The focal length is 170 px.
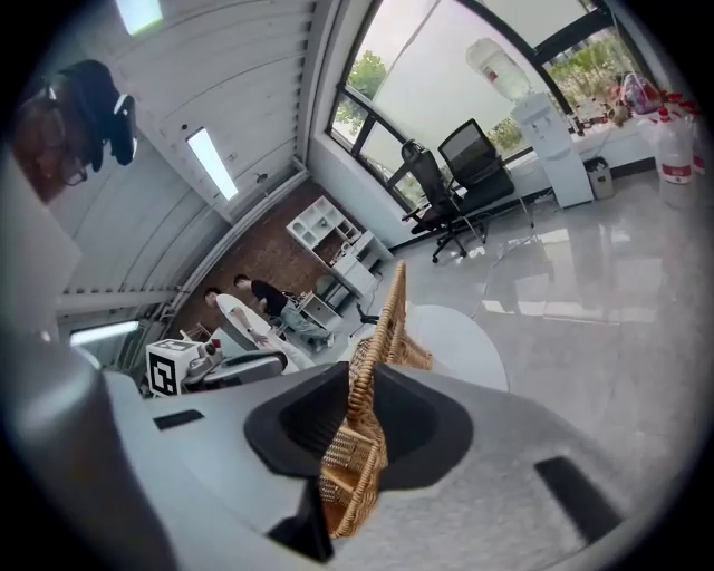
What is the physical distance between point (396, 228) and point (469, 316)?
228.7cm

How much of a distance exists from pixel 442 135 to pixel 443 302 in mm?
1897

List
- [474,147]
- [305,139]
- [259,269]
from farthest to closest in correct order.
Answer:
[259,269] > [305,139] > [474,147]

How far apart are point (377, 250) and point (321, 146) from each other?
2222 millimetres

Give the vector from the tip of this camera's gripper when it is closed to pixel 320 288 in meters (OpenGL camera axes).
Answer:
(-0.761, -0.107, -3.268)

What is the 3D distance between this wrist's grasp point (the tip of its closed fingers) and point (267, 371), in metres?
0.133

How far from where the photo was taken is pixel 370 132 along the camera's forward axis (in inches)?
78.94

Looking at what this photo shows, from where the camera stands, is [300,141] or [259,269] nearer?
[300,141]

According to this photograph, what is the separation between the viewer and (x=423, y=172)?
1.319 metres

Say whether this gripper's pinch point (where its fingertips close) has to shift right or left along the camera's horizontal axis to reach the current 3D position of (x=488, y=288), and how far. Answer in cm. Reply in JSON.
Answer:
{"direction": "right", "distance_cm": 94.3}

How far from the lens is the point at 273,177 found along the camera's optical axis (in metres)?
2.942

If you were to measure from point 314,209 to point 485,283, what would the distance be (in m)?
3.147

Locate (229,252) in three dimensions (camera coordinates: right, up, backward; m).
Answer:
(-2.595, 0.560, -2.881)

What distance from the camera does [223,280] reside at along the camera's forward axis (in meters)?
2.834

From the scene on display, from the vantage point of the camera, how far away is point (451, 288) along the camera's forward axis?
1384 mm

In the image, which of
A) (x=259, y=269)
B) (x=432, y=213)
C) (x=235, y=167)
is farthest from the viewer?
(x=259, y=269)

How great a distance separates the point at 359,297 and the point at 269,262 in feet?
6.337

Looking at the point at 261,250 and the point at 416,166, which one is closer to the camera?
the point at 416,166

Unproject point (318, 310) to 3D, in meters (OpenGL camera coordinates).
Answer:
(-0.790, -0.598, -3.250)

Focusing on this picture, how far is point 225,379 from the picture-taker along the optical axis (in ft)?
0.486

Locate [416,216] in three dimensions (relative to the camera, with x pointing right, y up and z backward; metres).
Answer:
(0.582, 0.636, -1.577)

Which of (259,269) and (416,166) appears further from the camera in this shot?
(259,269)

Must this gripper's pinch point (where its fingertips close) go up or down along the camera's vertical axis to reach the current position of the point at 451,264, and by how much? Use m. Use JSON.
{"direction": "up", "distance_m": 0.214}

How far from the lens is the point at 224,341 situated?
7.517ft

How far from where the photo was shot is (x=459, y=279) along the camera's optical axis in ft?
4.505

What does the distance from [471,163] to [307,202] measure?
10.292 feet

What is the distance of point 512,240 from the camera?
109.8cm
